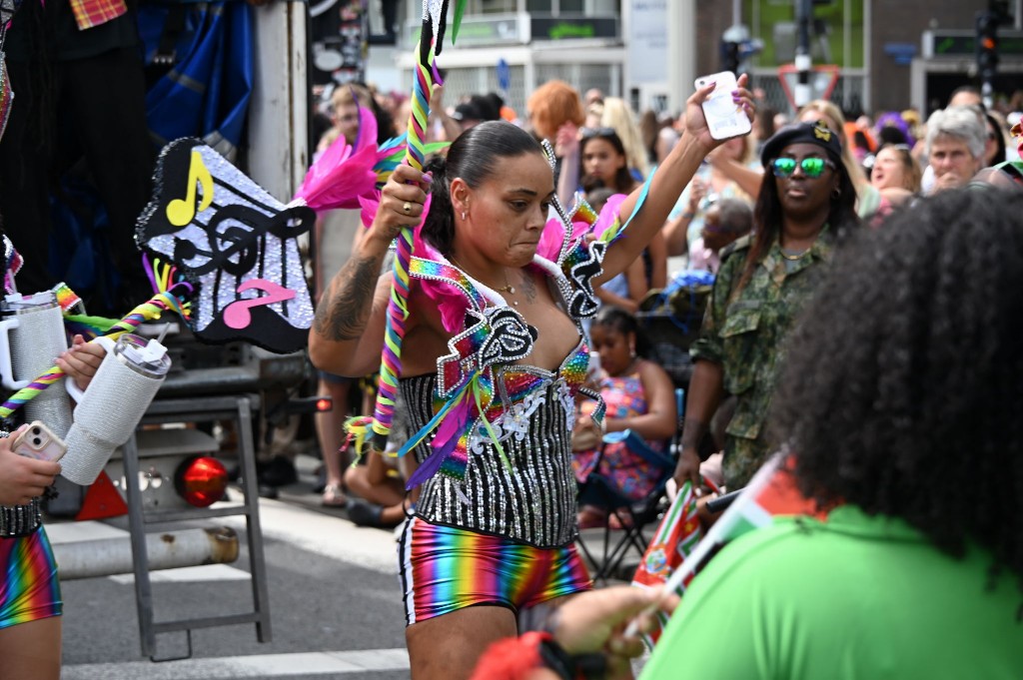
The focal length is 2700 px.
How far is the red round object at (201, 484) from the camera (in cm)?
841.3
